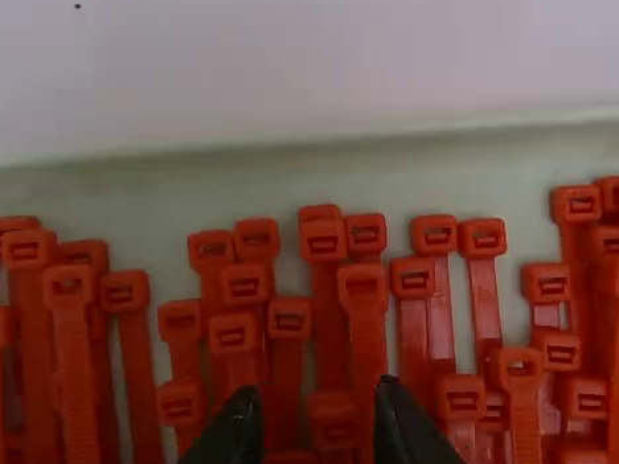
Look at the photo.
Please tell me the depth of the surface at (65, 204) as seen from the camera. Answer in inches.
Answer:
Roughly 4 in.
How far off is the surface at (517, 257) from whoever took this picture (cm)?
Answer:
Its depth is about 11 cm.
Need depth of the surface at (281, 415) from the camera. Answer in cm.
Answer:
Looks like 11 cm.
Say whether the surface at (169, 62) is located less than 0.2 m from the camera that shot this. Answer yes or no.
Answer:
Yes
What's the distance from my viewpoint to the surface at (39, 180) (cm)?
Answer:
The camera is 11 cm from the surface at (39, 180).
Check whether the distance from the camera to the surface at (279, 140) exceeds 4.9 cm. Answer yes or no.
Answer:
Yes
